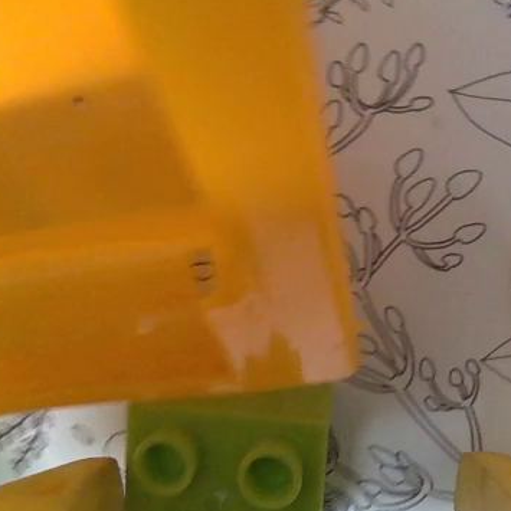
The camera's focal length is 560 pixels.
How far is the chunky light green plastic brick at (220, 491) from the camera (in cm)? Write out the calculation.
True span: about 3.2 cm
Edges: (125, 486), (323, 497)
Apparent span = sqrt((323 - 125)^2 + (497 - 486)^2) = 198 px
Depth = focal length * true span / apparent span = 560 * 3.2 / 198 = 9.1 cm
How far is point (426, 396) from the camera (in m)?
0.100
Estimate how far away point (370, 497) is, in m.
0.104
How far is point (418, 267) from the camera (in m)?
0.098
